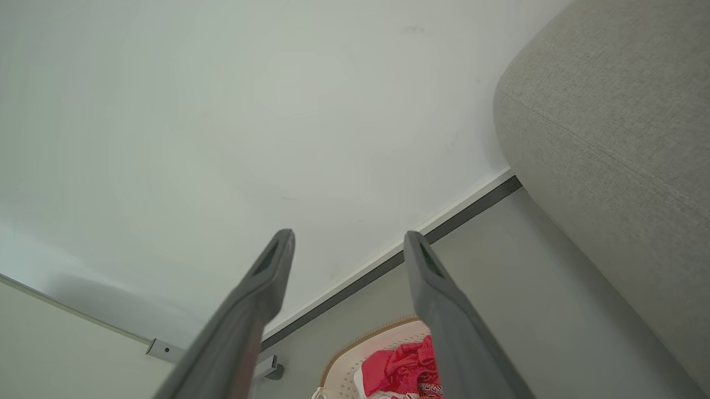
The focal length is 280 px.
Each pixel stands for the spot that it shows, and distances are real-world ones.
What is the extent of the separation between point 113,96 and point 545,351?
89.9cm

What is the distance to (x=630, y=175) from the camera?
203 millimetres

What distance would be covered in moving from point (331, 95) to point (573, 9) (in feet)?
1.22

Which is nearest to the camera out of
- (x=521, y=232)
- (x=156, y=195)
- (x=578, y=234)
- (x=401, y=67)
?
(x=578, y=234)

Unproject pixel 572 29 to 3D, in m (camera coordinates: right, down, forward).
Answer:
(0.238, -0.187, 0.307)

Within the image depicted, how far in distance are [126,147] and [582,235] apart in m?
0.81

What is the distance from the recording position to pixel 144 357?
731 millimetres

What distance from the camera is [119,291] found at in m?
0.84

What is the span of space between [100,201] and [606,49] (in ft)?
3.13

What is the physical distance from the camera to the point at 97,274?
0.80m

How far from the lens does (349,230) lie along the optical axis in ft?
2.39

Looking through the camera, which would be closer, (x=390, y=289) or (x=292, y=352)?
(x=390, y=289)

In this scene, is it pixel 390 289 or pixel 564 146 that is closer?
pixel 564 146

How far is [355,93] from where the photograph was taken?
542 millimetres

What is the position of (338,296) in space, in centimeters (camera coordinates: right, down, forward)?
(-5.3, 30.7, 86.5)

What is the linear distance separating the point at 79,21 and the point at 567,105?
0.73 metres

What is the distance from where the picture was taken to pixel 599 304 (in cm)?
41.3

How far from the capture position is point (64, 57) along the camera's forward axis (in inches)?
19.45

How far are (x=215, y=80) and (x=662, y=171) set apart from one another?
61.3cm

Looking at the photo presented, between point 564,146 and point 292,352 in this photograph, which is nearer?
point 564,146

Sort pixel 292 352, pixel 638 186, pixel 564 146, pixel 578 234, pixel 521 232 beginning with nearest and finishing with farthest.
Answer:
pixel 638 186
pixel 564 146
pixel 578 234
pixel 521 232
pixel 292 352

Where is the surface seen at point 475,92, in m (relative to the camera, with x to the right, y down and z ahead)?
(0.230, -0.204, 0.546)

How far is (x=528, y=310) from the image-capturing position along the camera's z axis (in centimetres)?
48.4
